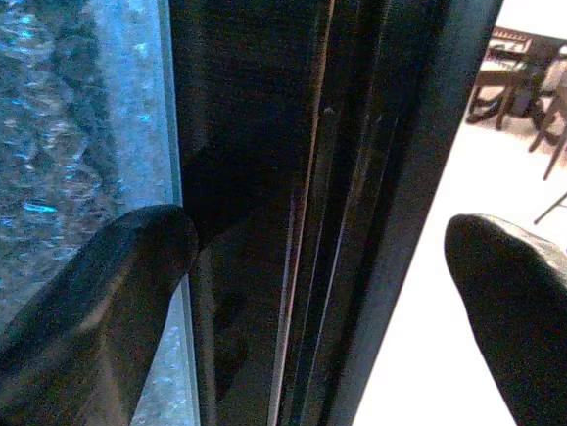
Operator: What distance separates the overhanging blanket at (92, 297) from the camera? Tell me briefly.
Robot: I don't see the overhanging blanket anywhere in the frame.
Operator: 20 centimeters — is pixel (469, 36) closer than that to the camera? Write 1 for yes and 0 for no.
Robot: 1
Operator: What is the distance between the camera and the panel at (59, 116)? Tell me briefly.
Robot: From where the picture was taken, the panel at (59, 116) is about 8.1 centimeters away.
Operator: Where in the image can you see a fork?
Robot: I can't answer that: there isn't a fork in the photo.
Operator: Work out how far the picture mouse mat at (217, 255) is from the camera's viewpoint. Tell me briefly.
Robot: I don't see any picture mouse mat in this image.
